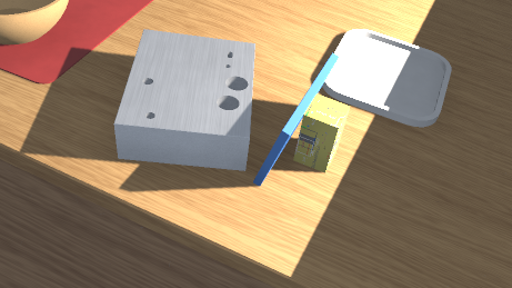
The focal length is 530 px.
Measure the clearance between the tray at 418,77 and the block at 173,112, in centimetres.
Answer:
9.3 cm
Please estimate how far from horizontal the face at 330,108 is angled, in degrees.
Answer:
0°
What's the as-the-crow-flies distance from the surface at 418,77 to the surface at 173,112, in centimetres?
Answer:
36.8 cm
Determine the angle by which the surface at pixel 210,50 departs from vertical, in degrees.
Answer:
90°
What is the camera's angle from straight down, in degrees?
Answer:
46°
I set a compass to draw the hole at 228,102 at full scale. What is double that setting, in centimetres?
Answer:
2.5 cm
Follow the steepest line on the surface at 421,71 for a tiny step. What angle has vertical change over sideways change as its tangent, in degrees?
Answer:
0°
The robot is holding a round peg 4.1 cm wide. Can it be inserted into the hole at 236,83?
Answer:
no
